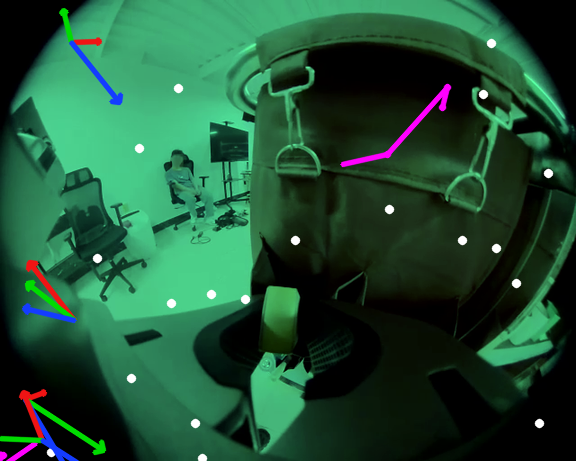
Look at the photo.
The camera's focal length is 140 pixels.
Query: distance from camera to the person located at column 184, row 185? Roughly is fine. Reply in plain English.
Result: In camera coordinates, the person located at column 184, row 185 has a depth of 74 inches.
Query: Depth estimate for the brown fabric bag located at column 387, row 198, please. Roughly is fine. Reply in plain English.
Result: The z-distance from the camera to the brown fabric bag located at column 387, row 198 is 3 inches.
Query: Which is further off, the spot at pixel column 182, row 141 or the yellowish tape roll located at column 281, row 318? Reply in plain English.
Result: Of the pair the spot at pixel column 182, row 141 and the yellowish tape roll located at column 281, row 318, the one farther out is the spot at pixel column 182, row 141.
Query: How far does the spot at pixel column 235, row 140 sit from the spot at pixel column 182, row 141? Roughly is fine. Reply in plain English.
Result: The spot at pixel column 182, row 141 and the spot at pixel column 235, row 140 sit about 48 inches from each other.
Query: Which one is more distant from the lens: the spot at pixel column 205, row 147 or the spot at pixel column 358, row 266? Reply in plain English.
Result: Between the spot at pixel column 205, row 147 and the spot at pixel column 358, row 266, the greater distance from the camera belongs to the spot at pixel column 205, row 147.
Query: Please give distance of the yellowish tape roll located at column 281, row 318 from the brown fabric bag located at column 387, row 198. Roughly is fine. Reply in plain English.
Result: A straight line from the yellowish tape roll located at column 281, row 318 to the brown fabric bag located at column 387, row 198 would be 4 inches long.
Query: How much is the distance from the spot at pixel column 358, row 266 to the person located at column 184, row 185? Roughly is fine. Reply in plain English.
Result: The distance of the spot at pixel column 358, row 266 from the person located at column 184, row 185 is about 102 inches.
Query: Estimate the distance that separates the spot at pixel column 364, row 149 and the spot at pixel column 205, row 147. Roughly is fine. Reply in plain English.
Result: A string stretched from the spot at pixel column 364, row 149 to the spot at pixel column 205, row 147 would measure 127 inches.
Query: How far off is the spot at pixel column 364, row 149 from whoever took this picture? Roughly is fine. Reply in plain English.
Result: The distance from the camera to the spot at pixel column 364, row 149 comes out to 3 inches.
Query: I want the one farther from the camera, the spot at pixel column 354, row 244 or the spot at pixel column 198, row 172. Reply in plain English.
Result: Comparing how far the spot at pixel column 354, row 244 and the spot at pixel column 198, row 172 are from the camera, the farther is the spot at pixel column 198, row 172.
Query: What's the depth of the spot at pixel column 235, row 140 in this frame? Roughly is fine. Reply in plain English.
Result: Measured from the camera, the spot at pixel column 235, row 140 is 108 inches away.
